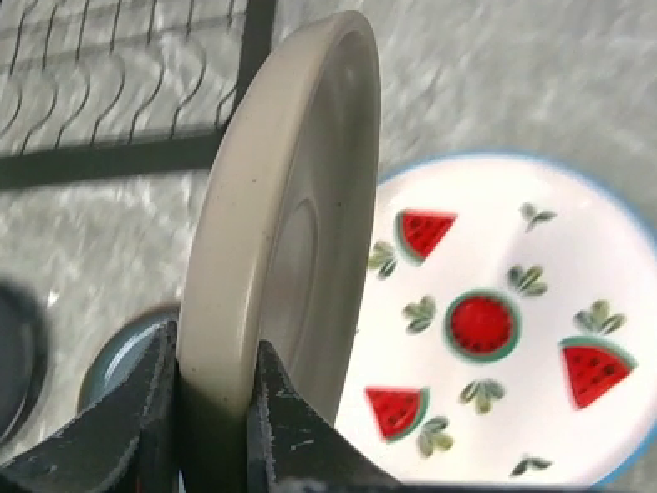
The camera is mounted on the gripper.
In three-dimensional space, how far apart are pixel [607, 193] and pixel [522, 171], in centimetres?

4.7 centimetres

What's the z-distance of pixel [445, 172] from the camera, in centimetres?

41.1 centimetres

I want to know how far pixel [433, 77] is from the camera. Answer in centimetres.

45.4 centimetres

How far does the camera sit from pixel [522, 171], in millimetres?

397 millimetres

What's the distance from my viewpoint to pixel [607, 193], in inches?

14.8 inches

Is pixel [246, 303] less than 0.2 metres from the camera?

yes

